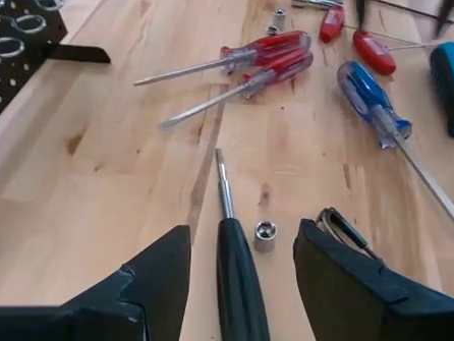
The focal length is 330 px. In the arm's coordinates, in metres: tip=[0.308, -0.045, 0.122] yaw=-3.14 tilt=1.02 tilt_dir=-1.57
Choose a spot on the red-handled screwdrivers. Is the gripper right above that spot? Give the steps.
Red-handled screwdrivers: pixel (266, 60)
Going straight down, the gripper lands at: (230, 332)
Gap right in the picture ≈ 0.048 m
Gap up in the picture ≈ 0.283 m
Picture right, in the arm's axes = (cos(yaw), sin(yaw)) = (cos(-3.14), sin(-3.14)) = (-1.000, -0.002)
Picture up, in the arm's axes = (-sin(yaw), cos(yaw)) = (0.002, -1.000)
Move = gap right × picture right + gap up × picture up = 0.048 × (-1.000, -0.002) + 0.283 × (0.002, -1.000) = (-0.047, -0.283) m
New position = tip + move = (0.308, -0.045) + (-0.047, -0.283) = (0.261, -0.328) m
Length of the move = √((-0.047)² + (-0.283)²) = 0.287 m
Lined up (within 0.02 m)? 0.287 ≥ 0.02, so no
